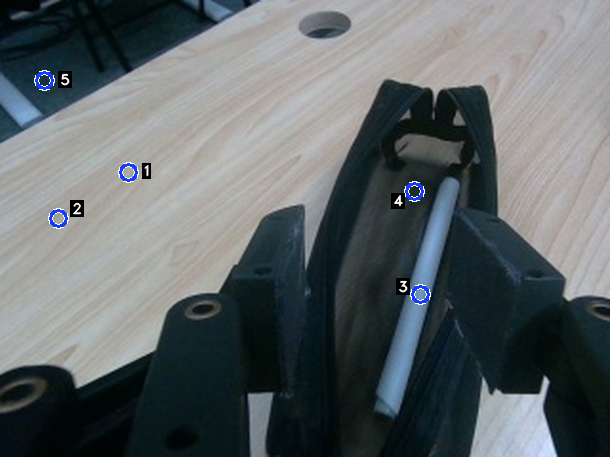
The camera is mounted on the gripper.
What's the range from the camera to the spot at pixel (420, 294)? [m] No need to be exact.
0.21 meters

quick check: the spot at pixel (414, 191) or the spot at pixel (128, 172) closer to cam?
the spot at pixel (414, 191)

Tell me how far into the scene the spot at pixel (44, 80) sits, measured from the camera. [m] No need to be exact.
1.47 meters

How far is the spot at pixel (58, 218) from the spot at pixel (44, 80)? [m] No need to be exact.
1.47 meters

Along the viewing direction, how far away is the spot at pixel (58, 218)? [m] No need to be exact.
0.29 meters

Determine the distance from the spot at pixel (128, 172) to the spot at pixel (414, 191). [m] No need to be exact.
0.20 meters

